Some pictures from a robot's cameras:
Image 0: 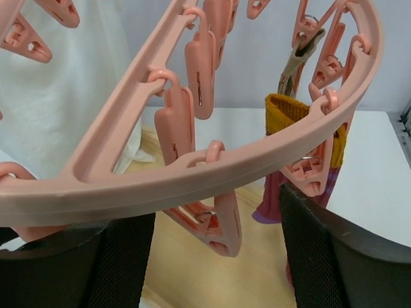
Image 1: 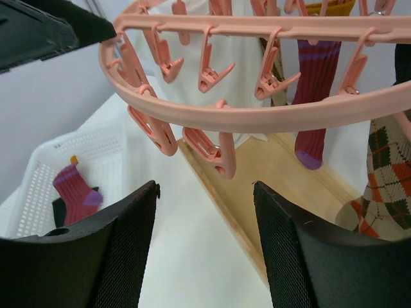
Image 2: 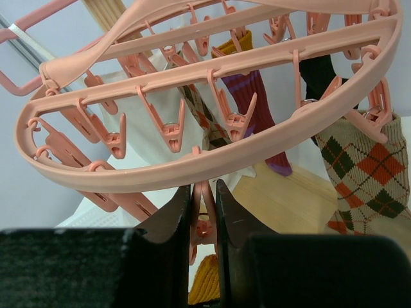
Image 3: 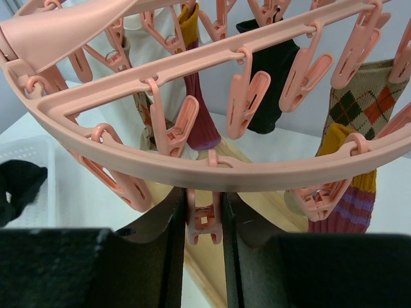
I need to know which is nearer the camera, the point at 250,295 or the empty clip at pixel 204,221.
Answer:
The nearer one is the point at 250,295.
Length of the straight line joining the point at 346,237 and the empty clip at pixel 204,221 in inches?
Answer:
I'd say 4.0 inches.
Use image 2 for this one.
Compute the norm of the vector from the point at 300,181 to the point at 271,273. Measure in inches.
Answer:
22.4 inches or so.
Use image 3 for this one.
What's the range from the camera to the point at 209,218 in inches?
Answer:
5.2 inches from the camera.
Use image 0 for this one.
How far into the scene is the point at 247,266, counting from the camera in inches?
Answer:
Roughly 18.6 inches from the viewpoint.
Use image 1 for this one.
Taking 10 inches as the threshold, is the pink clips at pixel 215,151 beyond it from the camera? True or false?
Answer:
false
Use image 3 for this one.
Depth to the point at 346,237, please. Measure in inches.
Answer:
The point at 346,237 sits about 1.5 inches away.
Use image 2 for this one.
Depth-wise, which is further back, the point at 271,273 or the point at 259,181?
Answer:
The farther one is the point at 259,181.
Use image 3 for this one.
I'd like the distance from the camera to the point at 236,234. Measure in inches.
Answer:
Estimated at 3.3 inches.
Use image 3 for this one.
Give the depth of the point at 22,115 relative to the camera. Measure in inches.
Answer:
Approximately 31.7 inches.
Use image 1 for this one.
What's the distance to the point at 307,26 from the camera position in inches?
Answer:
That's 7.3 inches.
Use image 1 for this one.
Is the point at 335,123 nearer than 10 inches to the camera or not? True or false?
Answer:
true
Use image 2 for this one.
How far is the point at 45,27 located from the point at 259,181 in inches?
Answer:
Around 27.7 inches.
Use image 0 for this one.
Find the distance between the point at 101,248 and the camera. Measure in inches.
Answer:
I'd say 3.3 inches.
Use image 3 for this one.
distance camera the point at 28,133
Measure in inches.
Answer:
It's 29.3 inches away.
